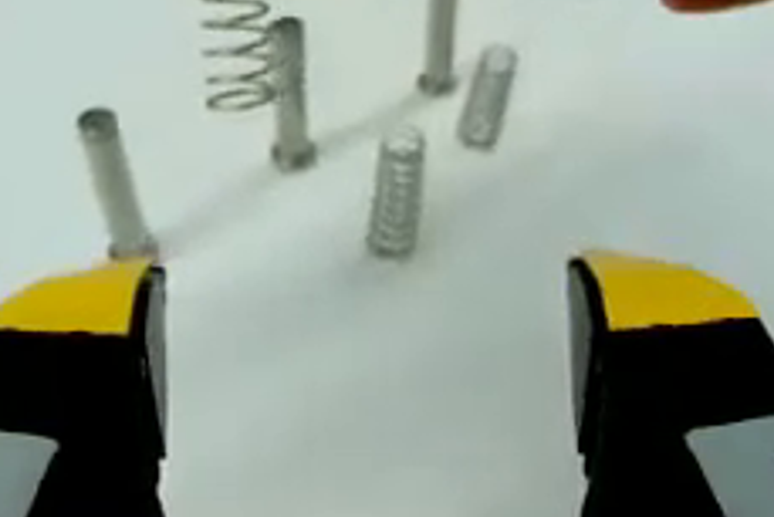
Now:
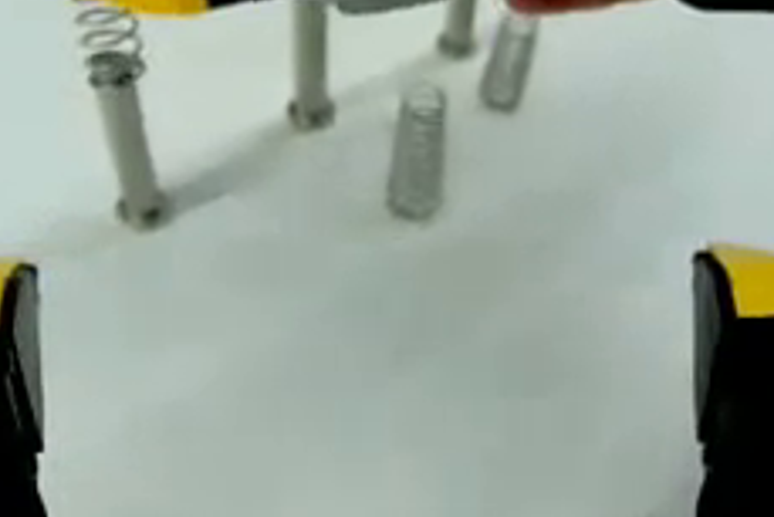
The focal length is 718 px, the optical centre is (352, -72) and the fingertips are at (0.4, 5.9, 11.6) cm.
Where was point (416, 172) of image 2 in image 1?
[395, 211]
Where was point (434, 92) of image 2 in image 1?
[413, 133]
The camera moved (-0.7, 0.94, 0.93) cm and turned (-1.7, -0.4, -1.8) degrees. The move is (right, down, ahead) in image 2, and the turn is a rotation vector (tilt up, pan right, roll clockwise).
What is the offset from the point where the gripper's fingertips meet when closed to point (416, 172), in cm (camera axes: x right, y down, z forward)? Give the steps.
Match in image 1: (395, 211)
Lens distortion: significant, but it mostly cancels in the depth
With the camera's turn undone = (395, 211) rotated by (1.7, 0.4, 1.8) degrees = (391, 188)
Parallax in x = 391 − 416 = -25 px
Pixels from centre = 391 − 352 = 39 px
Depth = (focal length × move right − pixels from centre × move ahead) / parallax = (718 × (-0.7) − 39 × 0.93) / (-25) = (-502.6 − 36.27) / (-25) = -538.87 / (-25) = 21.6 cm
Right of the camera ≈ 2.0 cm
Down from the camera ≈ 7.7 cm
Offset = (right, down, depth) − fingertips = (2.0, 7.7, 21.6) − (0.4, 5.9, 11.6) = (1.6, 1.8, 10.0) cm
Between the fingers? no
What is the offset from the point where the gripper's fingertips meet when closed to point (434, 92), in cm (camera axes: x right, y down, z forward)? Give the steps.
Match in image 1: (413, 133)
Lens distortion: small
With the camera's turn undone = (413, 133) rotated by (1.7, 0.4, 1.8) degrees = (411, 112)
Parallax in x = 411 − 434 = -23 px
Pixels from centre = 411 − 352 = 59 px
Depth = (focal length × move right − pixels from centre × move ahead) / parallax = (718 × (-0.7) − 59 × 0.93) / (-23) = (-502.6 − 54.87) / (-23) = -557.47 / (-23) = 24.2 cm
Right of the camera ≈ 2.8 cm
Down from the camera ≈ 5.7 cm
Offset = (right, down, depth) − fingertips = (2.8, 5.7, 24.2) − (0.4, 5.9, 11.6) = (2.4, -0.2, 12.6) cm
Between the fingers? no
